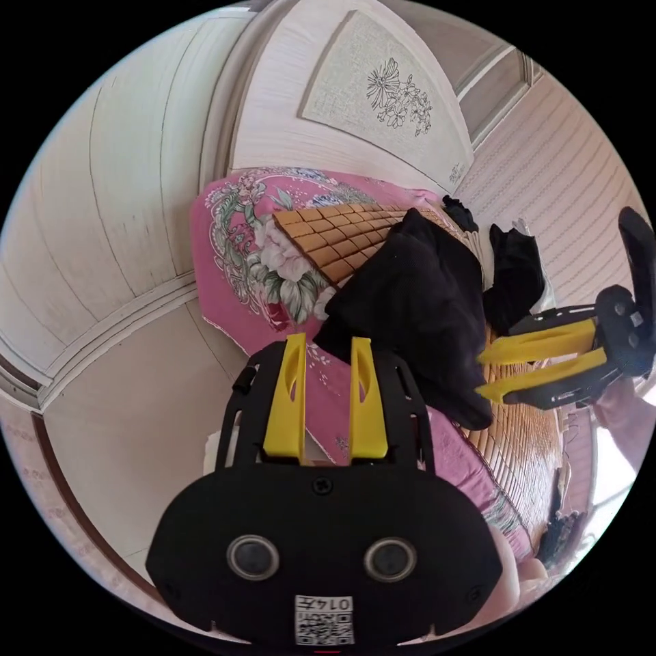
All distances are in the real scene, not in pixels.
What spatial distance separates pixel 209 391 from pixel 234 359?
0.414 feet

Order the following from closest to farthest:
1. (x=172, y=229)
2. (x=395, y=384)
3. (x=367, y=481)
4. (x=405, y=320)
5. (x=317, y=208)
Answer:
(x=367, y=481), (x=395, y=384), (x=405, y=320), (x=317, y=208), (x=172, y=229)

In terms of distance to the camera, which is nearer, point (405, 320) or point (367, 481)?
point (367, 481)

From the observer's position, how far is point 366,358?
0.10 metres

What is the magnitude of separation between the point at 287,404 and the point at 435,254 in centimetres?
29.5

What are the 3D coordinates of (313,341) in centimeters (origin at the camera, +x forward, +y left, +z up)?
(18.3, 1.6, -0.6)

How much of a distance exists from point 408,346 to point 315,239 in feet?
0.53

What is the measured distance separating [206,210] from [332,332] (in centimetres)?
28.3

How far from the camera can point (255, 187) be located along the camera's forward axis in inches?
8.83

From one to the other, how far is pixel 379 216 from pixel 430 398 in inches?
13.17

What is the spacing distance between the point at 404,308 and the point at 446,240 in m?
0.22

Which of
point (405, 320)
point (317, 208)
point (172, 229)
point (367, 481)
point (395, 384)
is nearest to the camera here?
point (367, 481)

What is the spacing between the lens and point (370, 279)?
17.8 centimetres

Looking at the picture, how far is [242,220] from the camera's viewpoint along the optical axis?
0.715 feet

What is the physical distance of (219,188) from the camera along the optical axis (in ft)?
0.74

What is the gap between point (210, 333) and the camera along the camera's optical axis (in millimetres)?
540

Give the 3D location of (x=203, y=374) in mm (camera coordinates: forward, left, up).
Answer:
(477, 368, -116)

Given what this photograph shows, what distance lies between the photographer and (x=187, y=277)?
0.50 m

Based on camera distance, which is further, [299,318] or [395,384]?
[299,318]

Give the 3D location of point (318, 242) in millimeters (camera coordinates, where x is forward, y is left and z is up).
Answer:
(211, 15, 108)

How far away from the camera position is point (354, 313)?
0.17m

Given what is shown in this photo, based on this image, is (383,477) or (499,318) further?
(499,318)

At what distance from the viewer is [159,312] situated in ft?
1.54
